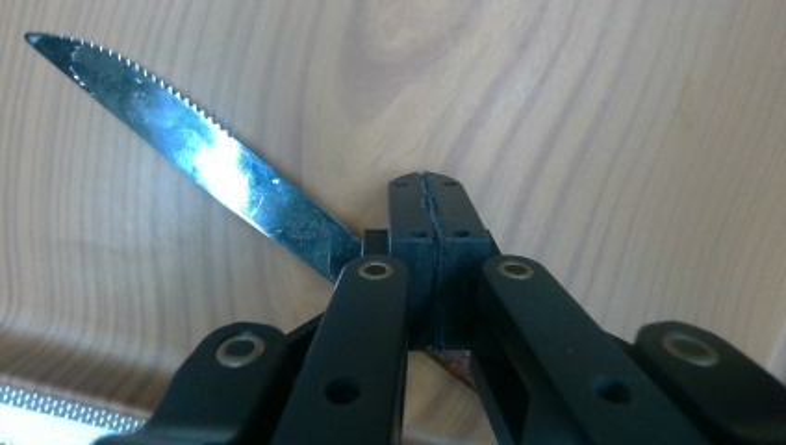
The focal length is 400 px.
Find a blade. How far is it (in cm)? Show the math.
Location: (221, 165)
Edges: (176, 164), (212, 120)
Span in pixels = √((212 − 176)² + (164 − 120)²) = 57 px
Real span ≈ 1.5 cm
Depth = focal length × real span / span in pixels = 400 × 1.5 / 57 = 10.5 cm
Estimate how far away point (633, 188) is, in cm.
11.2
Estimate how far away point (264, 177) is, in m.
0.10
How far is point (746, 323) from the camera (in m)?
0.12
